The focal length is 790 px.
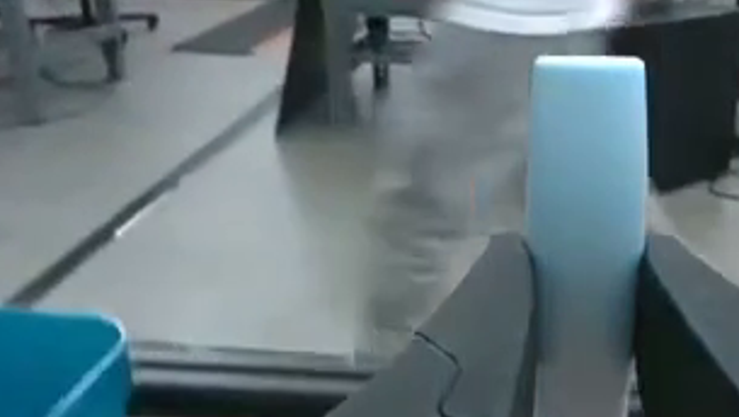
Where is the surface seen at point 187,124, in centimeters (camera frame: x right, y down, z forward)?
(-65.5, -31.8, 309.6)

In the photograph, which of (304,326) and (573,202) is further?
(304,326)

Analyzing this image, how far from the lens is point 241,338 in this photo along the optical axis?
73.65 inches

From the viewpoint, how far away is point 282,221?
2352 mm

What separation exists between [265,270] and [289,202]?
15.04 inches

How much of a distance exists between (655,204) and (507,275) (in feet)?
7.775

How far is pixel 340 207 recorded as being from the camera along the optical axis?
2.425 metres

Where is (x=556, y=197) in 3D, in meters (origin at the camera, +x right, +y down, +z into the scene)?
(0.024, -0.001, 0.098)

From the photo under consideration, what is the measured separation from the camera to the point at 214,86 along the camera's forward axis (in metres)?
3.504

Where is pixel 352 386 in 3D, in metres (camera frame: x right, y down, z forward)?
(-0.005, 0.069, 0.322)

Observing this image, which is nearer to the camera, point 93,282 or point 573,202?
point 573,202

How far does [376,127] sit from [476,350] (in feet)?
9.602

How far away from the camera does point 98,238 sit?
7.663 ft

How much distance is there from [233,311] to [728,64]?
1579mm

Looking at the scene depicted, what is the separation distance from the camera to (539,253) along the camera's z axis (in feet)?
0.329

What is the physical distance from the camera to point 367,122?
9.972 ft

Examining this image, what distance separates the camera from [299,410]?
1.062 ft

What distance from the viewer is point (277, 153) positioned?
9.235ft

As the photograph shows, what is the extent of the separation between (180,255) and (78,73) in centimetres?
177.9

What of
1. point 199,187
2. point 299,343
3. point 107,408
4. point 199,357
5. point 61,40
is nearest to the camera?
point 107,408

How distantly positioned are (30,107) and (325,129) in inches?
44.08

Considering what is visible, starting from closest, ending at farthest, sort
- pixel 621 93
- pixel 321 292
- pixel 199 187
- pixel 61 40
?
pixel 621 93, pixel 321 292, pixel 199 187, pixel 61 40
